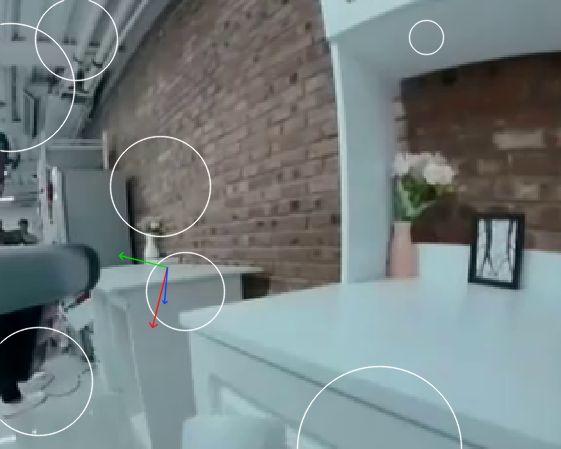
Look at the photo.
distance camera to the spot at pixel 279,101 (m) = 1.3
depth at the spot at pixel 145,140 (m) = 2.3
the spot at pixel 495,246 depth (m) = 0.6
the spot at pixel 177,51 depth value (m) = 1.9
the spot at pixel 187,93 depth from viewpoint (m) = 1.8
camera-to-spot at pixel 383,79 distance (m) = 0.8
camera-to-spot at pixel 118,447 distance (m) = 1.0
